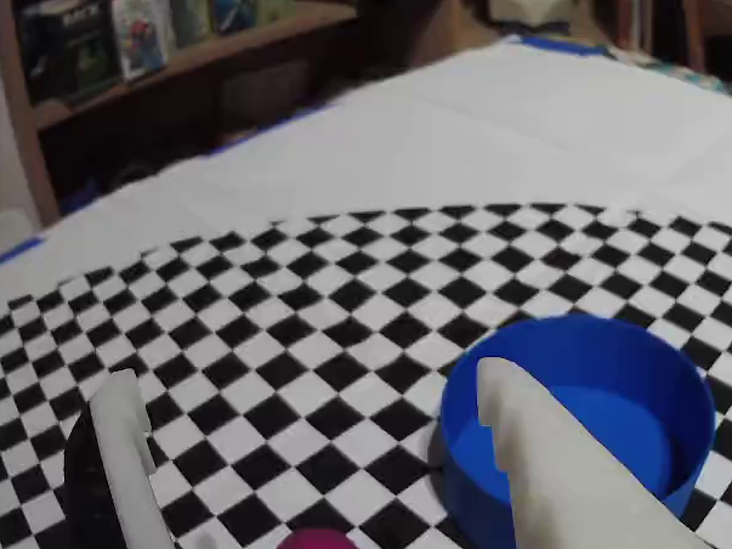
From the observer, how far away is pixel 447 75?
0.62m

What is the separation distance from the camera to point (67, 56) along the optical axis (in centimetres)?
77.0

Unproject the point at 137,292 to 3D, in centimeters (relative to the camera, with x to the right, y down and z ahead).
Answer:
(-13.8, 1.1, 37.8)

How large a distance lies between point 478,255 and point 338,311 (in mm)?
87

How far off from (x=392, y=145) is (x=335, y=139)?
0.162 feet

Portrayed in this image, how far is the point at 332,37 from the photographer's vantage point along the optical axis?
1.31 meters

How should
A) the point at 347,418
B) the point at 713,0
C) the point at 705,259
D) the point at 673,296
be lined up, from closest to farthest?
the point at 347,418 → the point at 673,296 → the point at 705,259 → the point at 713,0

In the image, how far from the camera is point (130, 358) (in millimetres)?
329

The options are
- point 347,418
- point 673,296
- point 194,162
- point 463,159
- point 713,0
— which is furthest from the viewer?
point 713,0

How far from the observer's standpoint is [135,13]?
0.80 meters

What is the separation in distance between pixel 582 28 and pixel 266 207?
1.16 m

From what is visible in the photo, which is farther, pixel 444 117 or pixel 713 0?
pixel 713 0

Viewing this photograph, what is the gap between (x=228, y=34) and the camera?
0.98 meters

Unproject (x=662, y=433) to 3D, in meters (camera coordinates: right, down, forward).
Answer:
(0.123, 0.067, 0.249)

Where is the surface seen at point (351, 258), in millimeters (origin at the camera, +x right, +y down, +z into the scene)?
(-8, -9, 381)

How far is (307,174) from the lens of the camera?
1.558 feet

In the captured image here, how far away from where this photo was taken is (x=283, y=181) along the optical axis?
469mm

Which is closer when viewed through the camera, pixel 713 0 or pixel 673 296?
pixel 673 296

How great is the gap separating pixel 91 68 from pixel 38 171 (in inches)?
6.79

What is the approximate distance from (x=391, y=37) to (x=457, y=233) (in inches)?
39.97

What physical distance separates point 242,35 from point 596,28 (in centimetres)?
82.1

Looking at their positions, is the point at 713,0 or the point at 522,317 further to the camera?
the point at 713,0

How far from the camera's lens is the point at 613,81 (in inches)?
22.84
